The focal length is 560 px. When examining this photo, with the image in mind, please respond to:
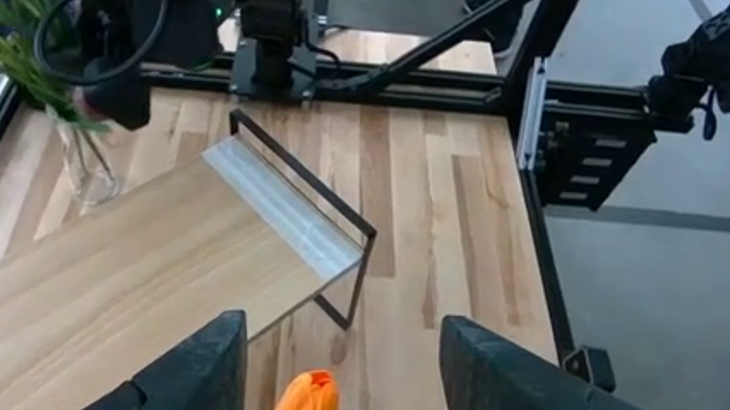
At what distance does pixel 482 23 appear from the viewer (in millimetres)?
764

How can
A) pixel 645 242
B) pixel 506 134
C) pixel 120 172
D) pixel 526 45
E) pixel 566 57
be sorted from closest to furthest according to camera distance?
pixel 120 172
pixel 526 45
pixel 506 134
pixel 645 242
pixel 566 57

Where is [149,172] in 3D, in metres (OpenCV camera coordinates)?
(-0.289, -0.044, 0.722)

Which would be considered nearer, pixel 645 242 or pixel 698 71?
pixel 698 71

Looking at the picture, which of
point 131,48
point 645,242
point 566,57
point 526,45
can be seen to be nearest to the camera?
point 131,48

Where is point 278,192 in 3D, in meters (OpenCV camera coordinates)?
(-0.086, -0.011, 0.543)

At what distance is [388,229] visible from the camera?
72.4 cm

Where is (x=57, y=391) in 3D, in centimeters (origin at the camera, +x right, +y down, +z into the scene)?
(-23.3, 14.1, 38.7)

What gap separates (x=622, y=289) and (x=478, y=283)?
131.4 centimetres

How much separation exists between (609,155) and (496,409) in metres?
0.949

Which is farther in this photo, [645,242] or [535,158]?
[645,242]

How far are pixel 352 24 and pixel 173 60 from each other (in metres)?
2.183

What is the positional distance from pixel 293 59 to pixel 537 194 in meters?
0.403

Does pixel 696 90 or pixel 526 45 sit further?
pixel 696 90

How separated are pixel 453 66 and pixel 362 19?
1.686m

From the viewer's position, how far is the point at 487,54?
3.205 ft

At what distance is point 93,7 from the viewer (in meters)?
0.417

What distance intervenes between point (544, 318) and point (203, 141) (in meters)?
0.502

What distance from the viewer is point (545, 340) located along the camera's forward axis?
658 millimetres

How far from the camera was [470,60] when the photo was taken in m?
0.960

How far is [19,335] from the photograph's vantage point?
40.9cm

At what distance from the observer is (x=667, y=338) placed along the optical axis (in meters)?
1.721

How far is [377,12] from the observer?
8.398 feet
